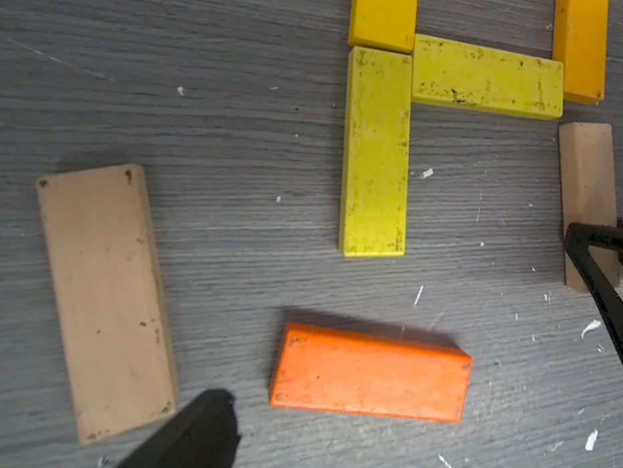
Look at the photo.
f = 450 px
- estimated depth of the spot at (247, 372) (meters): 0.22
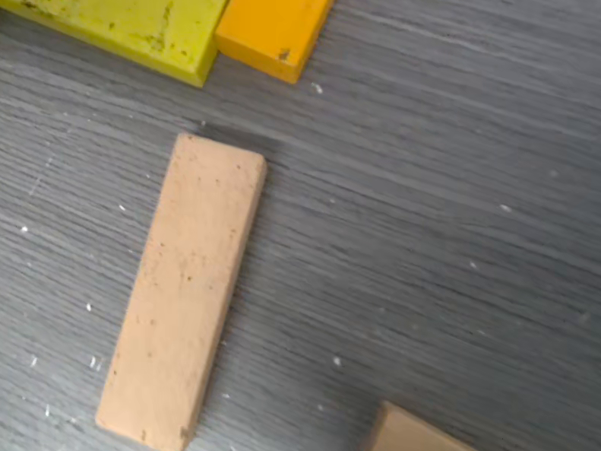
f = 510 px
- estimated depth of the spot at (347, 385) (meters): 0.16
